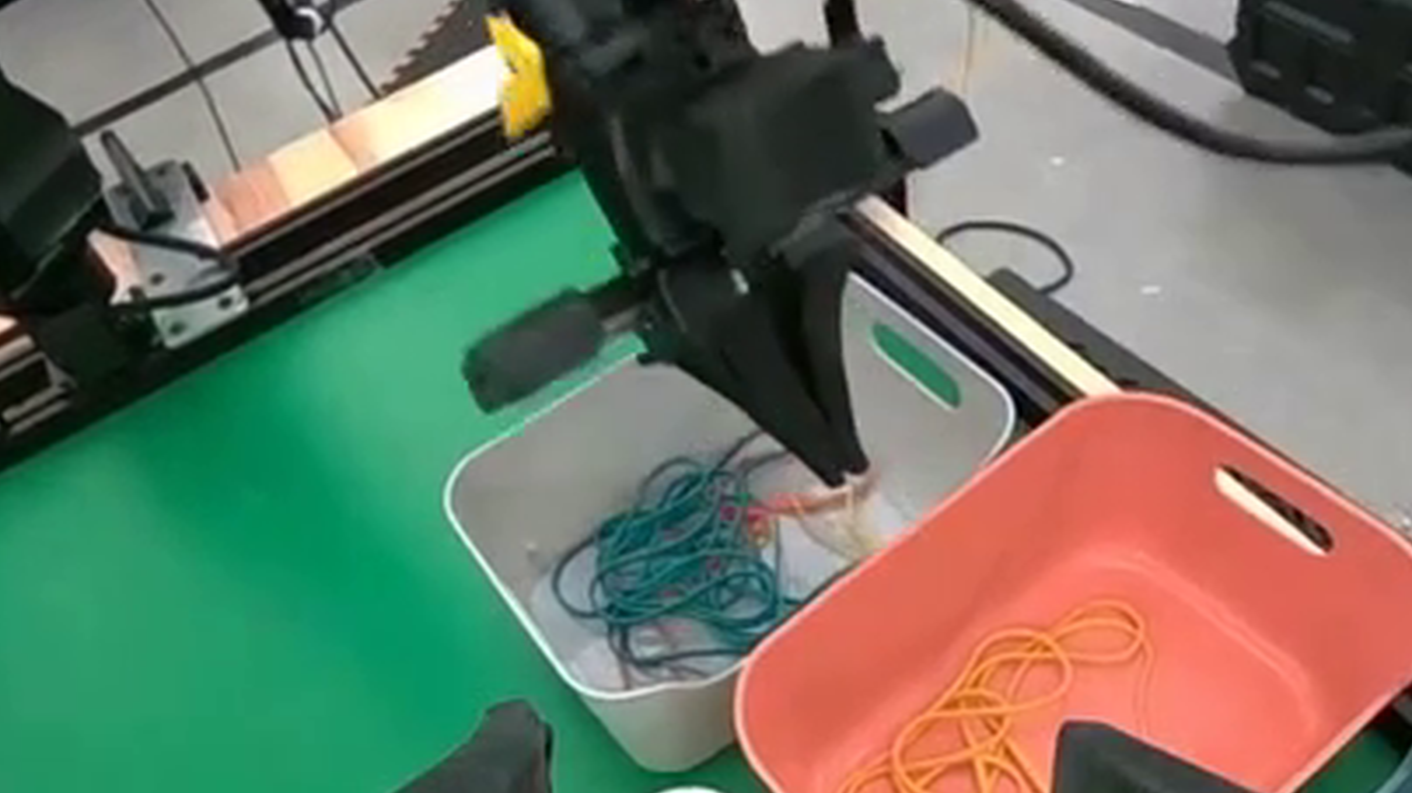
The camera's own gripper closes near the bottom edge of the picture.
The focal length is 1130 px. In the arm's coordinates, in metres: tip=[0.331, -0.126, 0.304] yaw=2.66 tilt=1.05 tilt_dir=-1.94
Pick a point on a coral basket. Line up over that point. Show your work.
Coral basket: pixel (1109, 689)
Where the gripper would land: below the image
Gap right in the image ≈ 0.089 m
Gap up in the image ≈ 0.182 m
Image right, in the arm's axes = (cos(yaw), sin(yaw)) = (cos(2.66), sin(2.66)) = (-0.886, 0.463)
Image up, in the arm's axes = (-sin(yaw), cos(yaw)) = (-0.463, -0.886)
Move = gap right · image right + gap up · image up = 0.089 · (-0.886, 0.463) + 0.182 · (-0.463, -0.886) = (-0.163, -0.120) m
Target = tip + move = (0.331, -0.126) + (-0.163, -0.120) = (0.168, -0.246) m
Length of the move = √((-0.163)² + (-0.120)²) = 0.202 m
Lined up before moving (within 0.02 m)? 0.202 ≥ 0.02, so no
